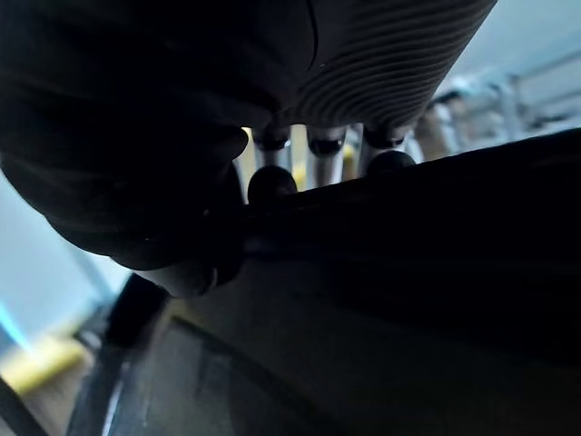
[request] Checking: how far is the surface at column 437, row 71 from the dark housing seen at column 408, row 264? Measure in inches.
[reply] Close to 1.8 inches.
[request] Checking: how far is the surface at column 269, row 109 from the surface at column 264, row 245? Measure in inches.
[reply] It's about 1.9 inches.
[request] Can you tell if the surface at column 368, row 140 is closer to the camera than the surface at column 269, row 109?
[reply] No.
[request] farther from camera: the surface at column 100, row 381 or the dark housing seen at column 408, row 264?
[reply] The surface at column 100, row 381 is farther.
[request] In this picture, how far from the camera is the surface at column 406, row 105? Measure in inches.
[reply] That's 3.2 inches.
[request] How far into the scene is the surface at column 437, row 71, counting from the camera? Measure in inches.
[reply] 2.5 inches or so.
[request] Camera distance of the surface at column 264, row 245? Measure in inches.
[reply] Around 3.8 inches.
